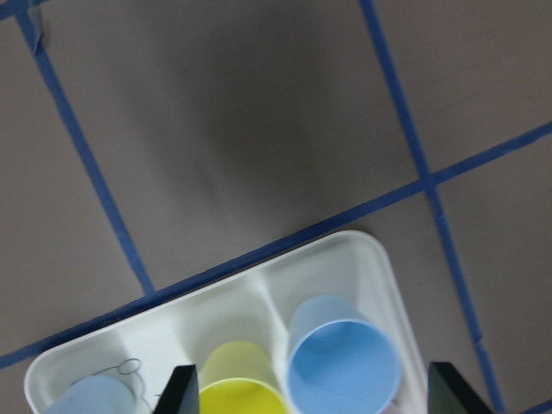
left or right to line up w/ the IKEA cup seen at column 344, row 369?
Right.

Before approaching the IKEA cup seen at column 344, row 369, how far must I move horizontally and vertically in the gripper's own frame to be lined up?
3.7 cm right, then 7.2 cm down.

